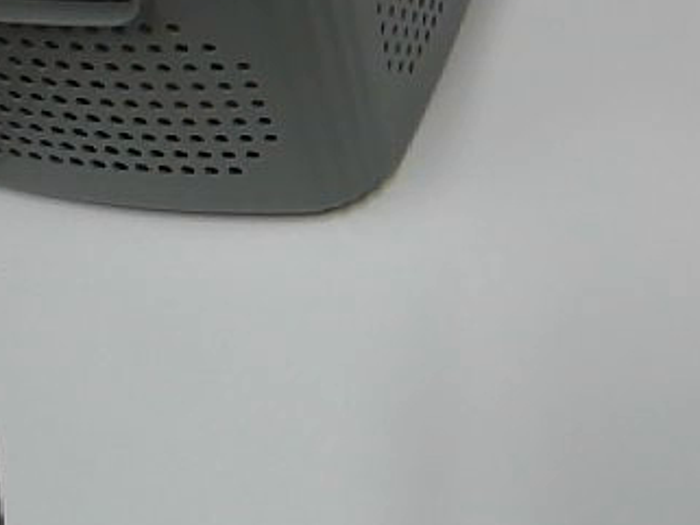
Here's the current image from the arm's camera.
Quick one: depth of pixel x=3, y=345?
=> 18.8 in
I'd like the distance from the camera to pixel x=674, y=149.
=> 18.5 in
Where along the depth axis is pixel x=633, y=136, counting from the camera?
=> 18.9 in
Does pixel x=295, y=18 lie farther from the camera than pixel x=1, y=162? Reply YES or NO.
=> NO
